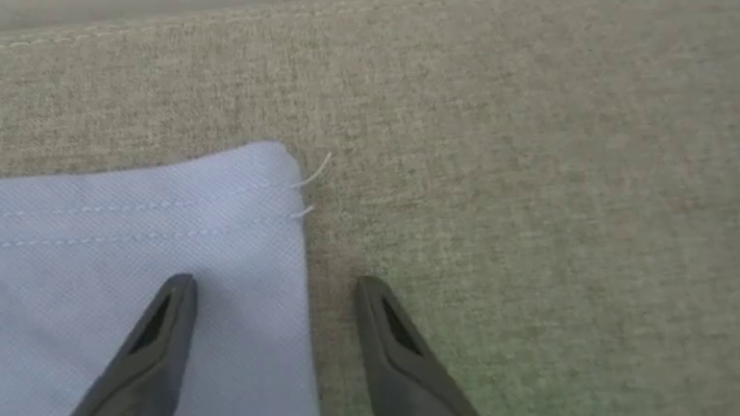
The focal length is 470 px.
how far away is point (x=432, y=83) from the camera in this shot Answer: roughly 146 mm
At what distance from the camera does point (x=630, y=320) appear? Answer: roughly 127 mm
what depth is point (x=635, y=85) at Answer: roughly 152 mm
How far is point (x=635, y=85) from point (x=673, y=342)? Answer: roughly 72 mm
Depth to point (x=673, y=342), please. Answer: roughly 126 mm
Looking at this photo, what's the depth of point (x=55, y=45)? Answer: roughly 138 mm
